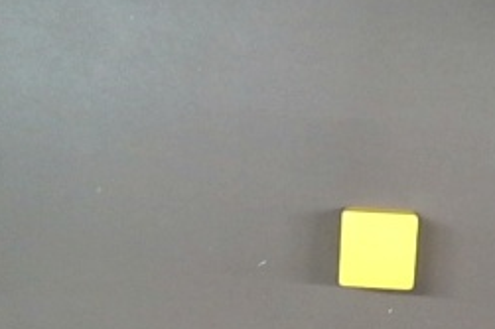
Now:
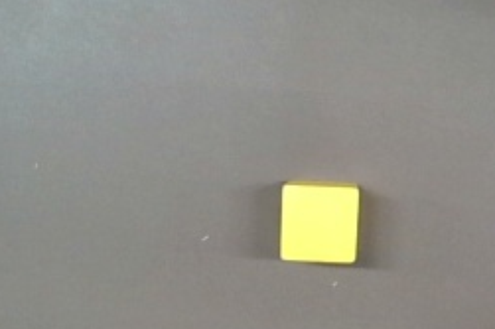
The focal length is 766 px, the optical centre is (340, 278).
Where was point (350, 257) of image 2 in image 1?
[408, 284]
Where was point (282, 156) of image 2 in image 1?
[343, 182]
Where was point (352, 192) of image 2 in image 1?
[411, 219]
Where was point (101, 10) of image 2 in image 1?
[167, 40]
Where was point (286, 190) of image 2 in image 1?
[346, 215]
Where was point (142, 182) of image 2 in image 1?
[203, 207]
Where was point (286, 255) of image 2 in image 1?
[344, 280]
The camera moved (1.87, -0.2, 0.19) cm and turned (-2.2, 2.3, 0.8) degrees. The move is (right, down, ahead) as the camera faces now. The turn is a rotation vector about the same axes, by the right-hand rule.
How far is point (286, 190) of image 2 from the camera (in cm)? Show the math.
In image 1: (346, 215)
Lens distortion: small
Without the rotation = (346, 215) rotated by (2.2, -2.3, -0.8) degrees = (314, 185)
Parallax in x = 314 − 286 = 28 px
Pixels from centre = 314 − 340 = -26 px
Depth = (focal length × move right − pixels from centre × move ahead) / parallax = (766 × 1.87 − (-26) × 0.19) / 28 = (1432.42 − (-4.94)) / 28 = 1437.36 / 28 = 51.3 cm
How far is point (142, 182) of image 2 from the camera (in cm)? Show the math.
In image 1: (203, 207)
Lens distortion: small
Without the rotation = (203, 207) rotated by (2.2, -2.3, -0.8) degrees = (169, 179)
Parallax in x = 169 − 142 = 27 px
Pixels from centre = 169 − 340 = -171 px
Depth = (focal length × move right − pixels from centre × move ahead) / parallax = (766 × 1.87 − (-171) × 0.19) / 27 = (1432.42 − (-32.49)) / 27 = 1464.91 / 27 = 54.3 cm
